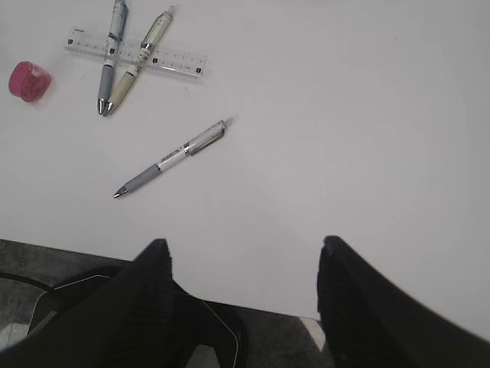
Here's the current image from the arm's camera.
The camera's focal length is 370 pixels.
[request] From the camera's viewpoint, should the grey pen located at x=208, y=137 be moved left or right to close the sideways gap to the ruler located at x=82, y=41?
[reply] left
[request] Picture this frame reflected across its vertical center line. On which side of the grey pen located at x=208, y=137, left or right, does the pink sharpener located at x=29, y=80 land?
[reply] right
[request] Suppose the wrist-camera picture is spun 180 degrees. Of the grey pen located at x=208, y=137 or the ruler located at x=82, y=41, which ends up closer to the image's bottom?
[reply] the ruler
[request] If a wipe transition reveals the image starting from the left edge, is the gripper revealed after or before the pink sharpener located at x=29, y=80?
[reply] after
